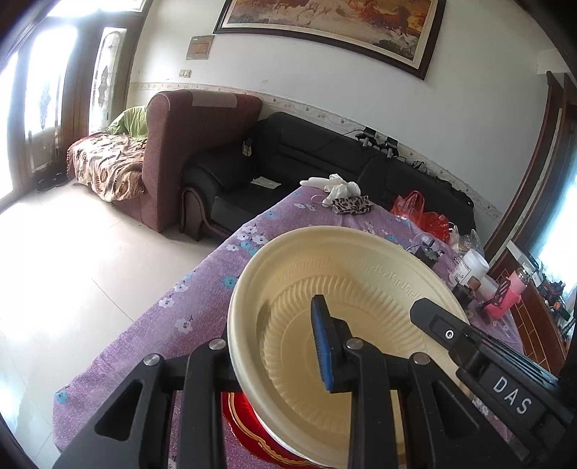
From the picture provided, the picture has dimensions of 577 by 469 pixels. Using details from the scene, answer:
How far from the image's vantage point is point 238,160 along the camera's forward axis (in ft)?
4.398

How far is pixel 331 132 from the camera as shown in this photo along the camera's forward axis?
144.4 centimetres

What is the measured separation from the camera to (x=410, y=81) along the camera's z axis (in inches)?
44.73

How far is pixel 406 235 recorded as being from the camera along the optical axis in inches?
23.72

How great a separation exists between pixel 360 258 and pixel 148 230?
60.52 inches

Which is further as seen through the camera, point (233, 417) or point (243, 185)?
point (243, 185)

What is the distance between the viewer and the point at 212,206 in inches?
48.44

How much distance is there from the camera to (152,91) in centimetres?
180.0

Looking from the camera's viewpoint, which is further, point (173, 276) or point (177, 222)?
point (177, 222)

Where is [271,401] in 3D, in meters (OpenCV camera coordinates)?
(-0.006, 0.052, 0.060)

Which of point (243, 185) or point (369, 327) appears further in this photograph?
point (243, 185)

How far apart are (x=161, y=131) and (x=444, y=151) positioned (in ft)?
6.303

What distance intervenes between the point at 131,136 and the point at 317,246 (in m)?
2.376

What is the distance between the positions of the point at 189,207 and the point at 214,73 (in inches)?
55.81

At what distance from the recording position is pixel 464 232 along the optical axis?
1250mm

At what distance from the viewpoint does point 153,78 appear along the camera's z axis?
1.705 m

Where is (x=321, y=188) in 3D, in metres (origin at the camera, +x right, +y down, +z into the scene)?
(0.098, -0.162, 0.637)
